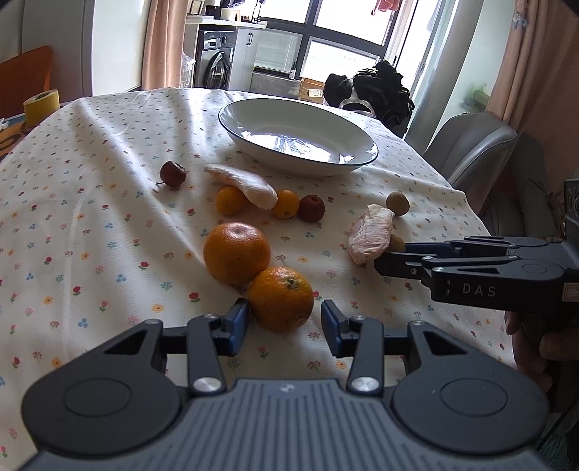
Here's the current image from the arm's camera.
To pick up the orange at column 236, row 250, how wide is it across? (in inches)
1.7 in

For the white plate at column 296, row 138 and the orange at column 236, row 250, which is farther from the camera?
The white plate

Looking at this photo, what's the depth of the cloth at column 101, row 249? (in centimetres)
17.1 cm

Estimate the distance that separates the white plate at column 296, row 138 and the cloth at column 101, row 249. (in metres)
0.293 m

